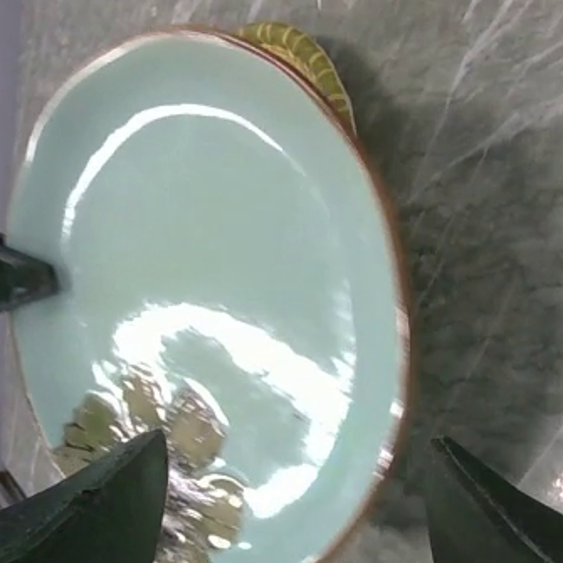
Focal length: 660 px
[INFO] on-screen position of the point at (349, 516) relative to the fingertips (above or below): below
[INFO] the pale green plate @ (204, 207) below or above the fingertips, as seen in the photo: above
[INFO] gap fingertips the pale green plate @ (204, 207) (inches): 5
